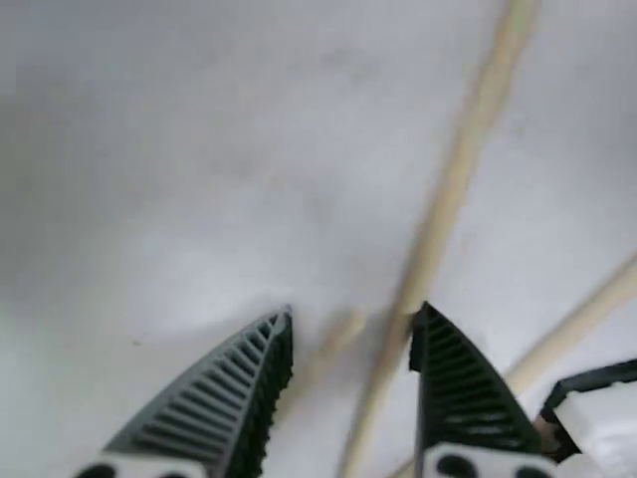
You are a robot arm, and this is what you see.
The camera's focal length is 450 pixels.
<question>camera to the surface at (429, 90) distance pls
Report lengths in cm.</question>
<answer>roughly 10.5 centimetres</answer>
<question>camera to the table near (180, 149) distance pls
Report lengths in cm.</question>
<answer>roughly 10.4 centimetres</answer>
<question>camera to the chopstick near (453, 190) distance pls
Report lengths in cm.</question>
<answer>roughly 11.9 centimetres</answer>
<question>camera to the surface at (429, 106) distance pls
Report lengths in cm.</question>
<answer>roughly 10.7 centimetres</answer>
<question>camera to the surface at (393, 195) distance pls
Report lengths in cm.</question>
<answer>roughly 11.8 centimetres</answer>
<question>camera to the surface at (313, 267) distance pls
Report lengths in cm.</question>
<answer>roughly 12.5 centimetres</answer>
